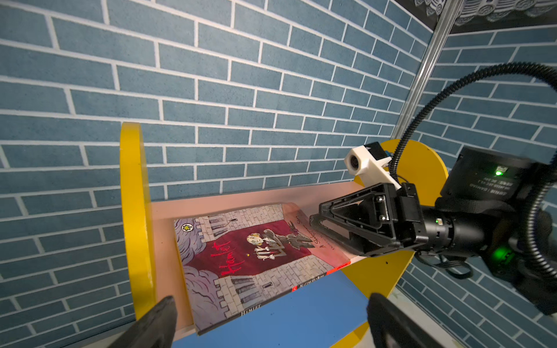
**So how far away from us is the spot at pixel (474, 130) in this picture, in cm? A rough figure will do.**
60 centimeters

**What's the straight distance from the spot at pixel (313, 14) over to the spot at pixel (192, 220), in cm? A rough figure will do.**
46 centimeters

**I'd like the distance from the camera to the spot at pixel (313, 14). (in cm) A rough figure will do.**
42 centimeters

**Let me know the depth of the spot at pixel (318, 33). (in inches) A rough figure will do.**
17 inches

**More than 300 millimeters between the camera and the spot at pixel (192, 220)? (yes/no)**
No

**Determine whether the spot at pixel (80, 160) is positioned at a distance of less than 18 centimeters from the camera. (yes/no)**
No

